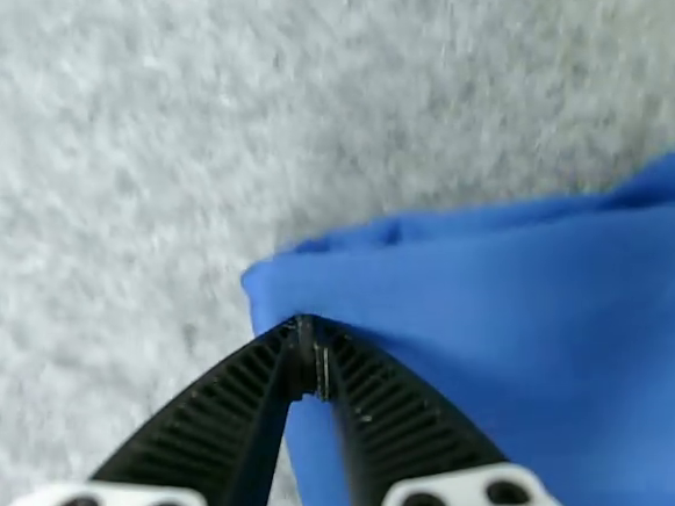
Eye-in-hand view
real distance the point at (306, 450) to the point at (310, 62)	9.6 centimeters.
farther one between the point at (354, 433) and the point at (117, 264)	The point at (117, 264).
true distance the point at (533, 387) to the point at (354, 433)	6.2 centimeters.
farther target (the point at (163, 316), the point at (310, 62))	The point at (163, 316).
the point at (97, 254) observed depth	13.6 centimeters.
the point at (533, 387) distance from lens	13.3 centimeters.
